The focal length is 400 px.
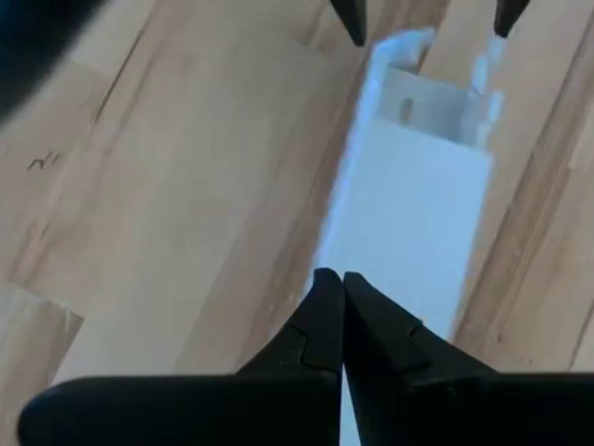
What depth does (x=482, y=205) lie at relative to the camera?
0.634ft

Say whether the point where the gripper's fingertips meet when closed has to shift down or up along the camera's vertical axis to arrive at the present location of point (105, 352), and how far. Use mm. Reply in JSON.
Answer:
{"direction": "down", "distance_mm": 40}

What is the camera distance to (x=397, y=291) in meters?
0.188

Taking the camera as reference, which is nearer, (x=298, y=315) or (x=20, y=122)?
(x=298, y=315)

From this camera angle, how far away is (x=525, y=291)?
7.45 inches

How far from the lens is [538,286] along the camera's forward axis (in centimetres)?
18.9

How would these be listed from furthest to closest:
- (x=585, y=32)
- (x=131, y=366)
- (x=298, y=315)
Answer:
(x=585, y=32)
(x=131, y=366)
(x=298, y=315)

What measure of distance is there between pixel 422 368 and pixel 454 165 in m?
0.157

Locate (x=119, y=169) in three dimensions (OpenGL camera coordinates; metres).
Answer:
(-0.085, 0.026, -0.192)

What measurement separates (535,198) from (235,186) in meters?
0.148

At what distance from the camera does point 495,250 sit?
19.1cm

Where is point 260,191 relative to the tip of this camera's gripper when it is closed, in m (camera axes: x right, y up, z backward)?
(-0.031, 0.034, -0.083)

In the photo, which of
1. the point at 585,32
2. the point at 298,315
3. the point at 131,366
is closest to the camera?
the point at 298,315

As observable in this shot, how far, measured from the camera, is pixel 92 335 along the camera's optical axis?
7.23 inches

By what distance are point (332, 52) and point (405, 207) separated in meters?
0.086

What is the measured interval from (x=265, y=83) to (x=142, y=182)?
0.076 metres

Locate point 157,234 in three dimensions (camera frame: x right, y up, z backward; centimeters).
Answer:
(-6.5, -0.6, -18.9)

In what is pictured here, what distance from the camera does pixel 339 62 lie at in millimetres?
200

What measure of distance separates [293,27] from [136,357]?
17.6cm

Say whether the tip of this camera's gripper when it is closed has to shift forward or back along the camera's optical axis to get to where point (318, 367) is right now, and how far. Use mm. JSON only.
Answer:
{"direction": "back", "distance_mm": 50}

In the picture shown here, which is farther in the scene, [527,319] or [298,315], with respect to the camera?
[527,319]

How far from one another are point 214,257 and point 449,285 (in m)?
0.112

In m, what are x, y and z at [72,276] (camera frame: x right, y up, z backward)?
(-0.104, -0.025, -0.186)

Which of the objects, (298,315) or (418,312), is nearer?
(298,315)

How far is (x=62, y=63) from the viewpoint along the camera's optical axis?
0.648 ft

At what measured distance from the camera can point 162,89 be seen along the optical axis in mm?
197

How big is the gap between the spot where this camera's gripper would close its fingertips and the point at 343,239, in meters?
0.083
